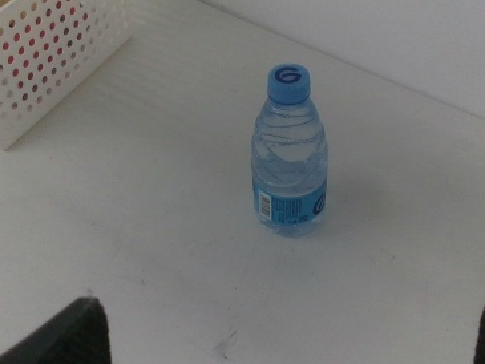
Is the bottle within a radius of 30 inches around the gripper fingertips?
[1] Yes [2] No
-> [1]
